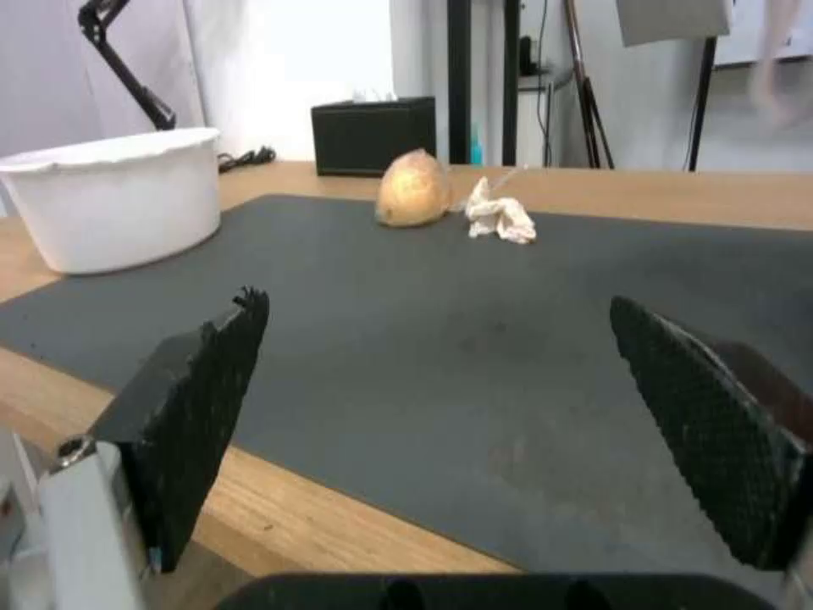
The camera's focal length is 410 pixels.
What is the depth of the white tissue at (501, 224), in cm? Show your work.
Actual size: about 8.3 cm
Endpoints: (466, 199), (528, 243)
Size in the image = sqrt((528 - 466)^2 + (243 - 199)^2) = 76 px
Depth = focal length * actual size / size in the image = 410 * 8.3 / 76 = 44.8 cm
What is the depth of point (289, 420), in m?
0.245
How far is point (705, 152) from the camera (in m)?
2.442
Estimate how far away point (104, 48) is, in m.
0.851
